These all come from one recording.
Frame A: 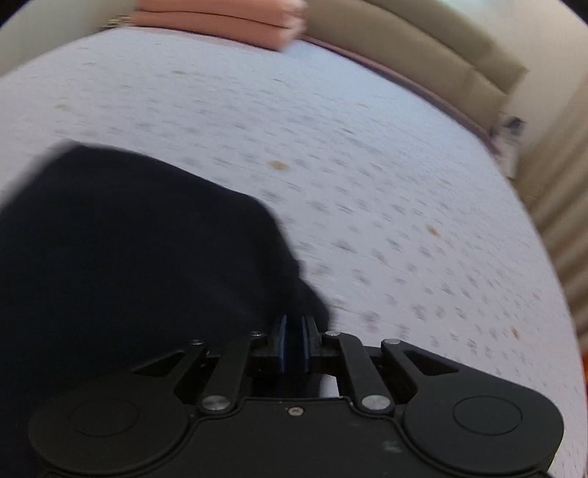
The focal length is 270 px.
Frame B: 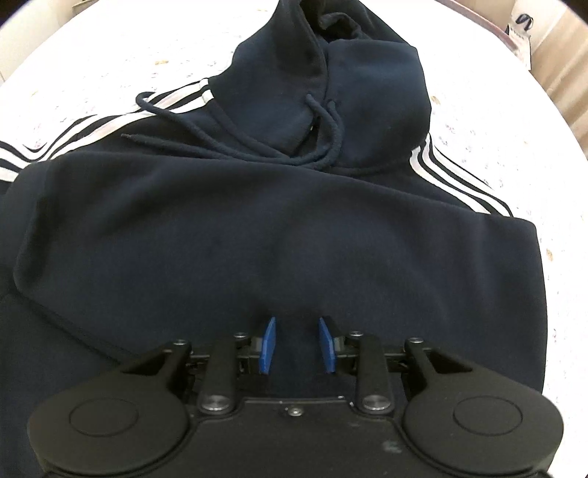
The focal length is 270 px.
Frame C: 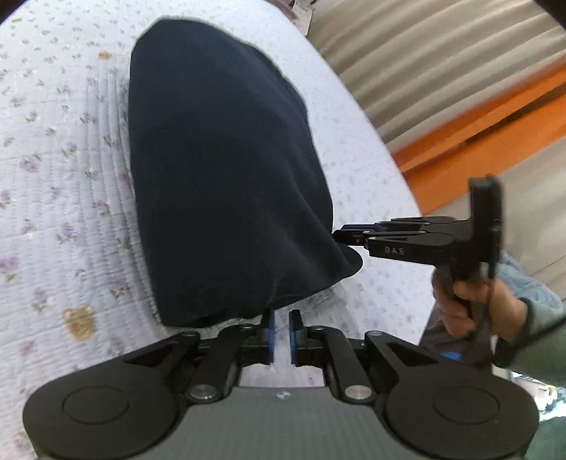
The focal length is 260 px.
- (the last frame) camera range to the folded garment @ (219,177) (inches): 6.0
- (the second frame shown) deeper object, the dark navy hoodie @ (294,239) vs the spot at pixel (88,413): dark navy hoodie @ (294,239)
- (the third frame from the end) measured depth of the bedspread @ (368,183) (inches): 13.6
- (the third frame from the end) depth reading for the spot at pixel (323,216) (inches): 10.8
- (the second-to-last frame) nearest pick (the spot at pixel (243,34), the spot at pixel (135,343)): spot at pixel (135,343)
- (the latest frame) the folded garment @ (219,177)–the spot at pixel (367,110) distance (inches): 67.5
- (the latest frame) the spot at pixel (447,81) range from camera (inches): 46.2
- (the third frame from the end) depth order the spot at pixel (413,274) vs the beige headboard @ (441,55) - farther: beige headboard @ (441,55)
